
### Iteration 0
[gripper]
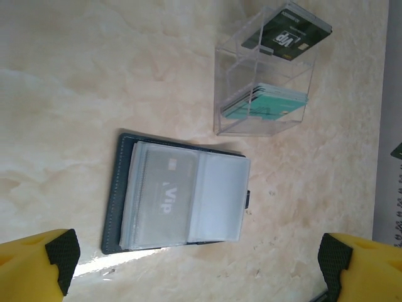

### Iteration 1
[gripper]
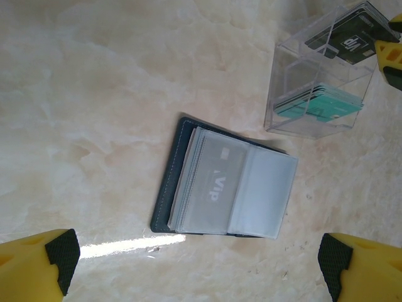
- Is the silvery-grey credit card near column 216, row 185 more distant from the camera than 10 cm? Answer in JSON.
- {"result": true}
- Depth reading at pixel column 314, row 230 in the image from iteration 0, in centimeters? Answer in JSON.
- {"result_cm": 43.4}
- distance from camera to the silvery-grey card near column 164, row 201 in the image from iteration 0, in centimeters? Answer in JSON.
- {"result_cm": 23.1}
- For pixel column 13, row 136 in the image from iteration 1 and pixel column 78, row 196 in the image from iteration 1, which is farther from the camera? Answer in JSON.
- {"result": "pixel column 78, row 196 in the image from iteration 1"}
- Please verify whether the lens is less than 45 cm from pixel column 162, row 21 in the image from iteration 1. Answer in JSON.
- {"result": true}
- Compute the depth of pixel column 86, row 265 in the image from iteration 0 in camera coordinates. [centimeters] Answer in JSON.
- {"result_cm": 20.2}
